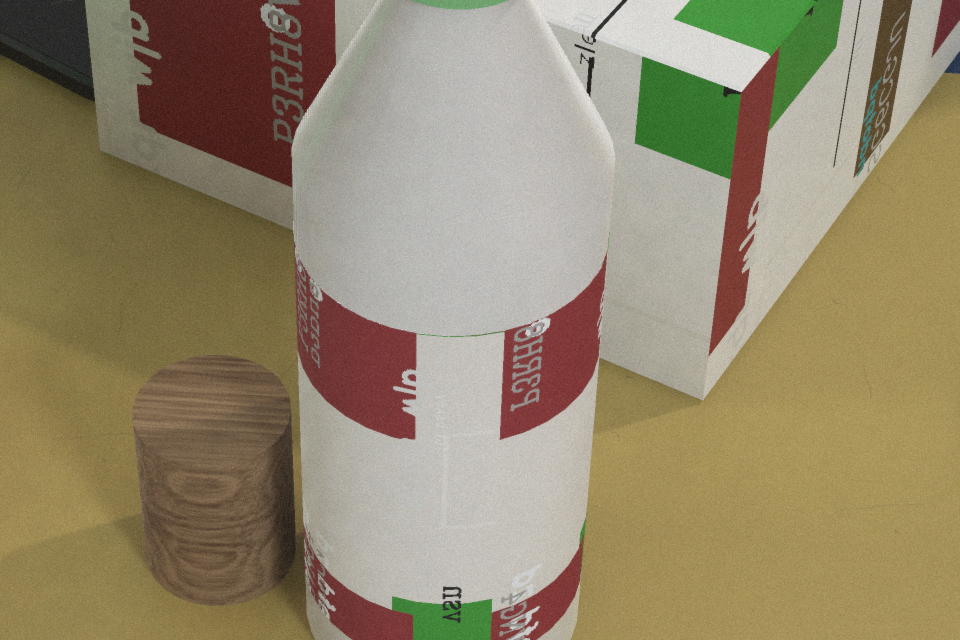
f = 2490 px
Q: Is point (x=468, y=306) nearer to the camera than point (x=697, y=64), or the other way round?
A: point (x=468, y=306)
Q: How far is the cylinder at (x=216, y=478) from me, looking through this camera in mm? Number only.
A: 546
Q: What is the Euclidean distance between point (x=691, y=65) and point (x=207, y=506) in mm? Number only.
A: 148
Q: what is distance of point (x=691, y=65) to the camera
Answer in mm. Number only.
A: 565
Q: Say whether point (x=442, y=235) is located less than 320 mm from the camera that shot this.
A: no
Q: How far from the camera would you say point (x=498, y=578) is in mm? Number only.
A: 528
